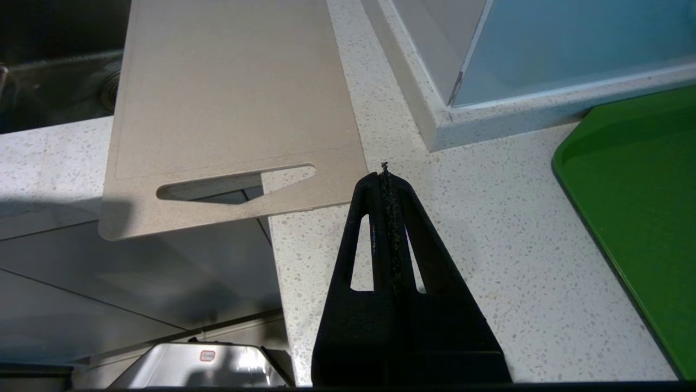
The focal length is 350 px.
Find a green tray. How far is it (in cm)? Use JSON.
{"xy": [637, 190], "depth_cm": 35.8}
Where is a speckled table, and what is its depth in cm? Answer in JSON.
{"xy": [490, 245], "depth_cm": 32.3}
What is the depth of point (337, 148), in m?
0.36
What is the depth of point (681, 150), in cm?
38.4
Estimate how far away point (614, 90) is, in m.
0.36
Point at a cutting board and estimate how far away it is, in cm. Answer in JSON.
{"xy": [228, 108], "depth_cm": 38.6}
